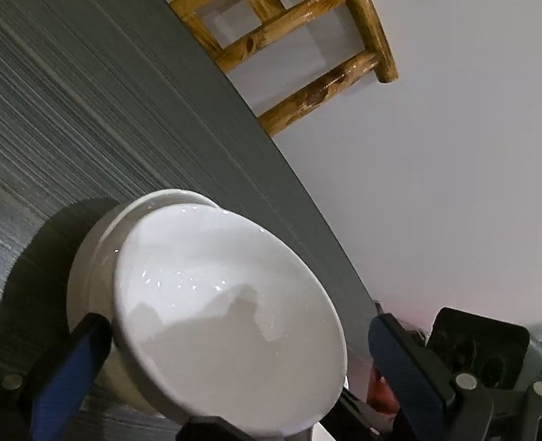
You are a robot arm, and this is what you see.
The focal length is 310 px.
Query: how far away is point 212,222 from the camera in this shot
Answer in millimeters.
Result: 142 mm.
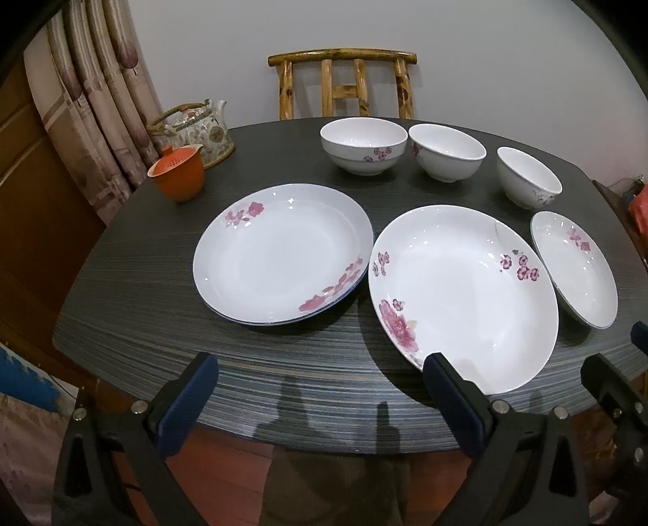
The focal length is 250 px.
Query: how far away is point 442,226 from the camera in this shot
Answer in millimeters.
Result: 206 mm.
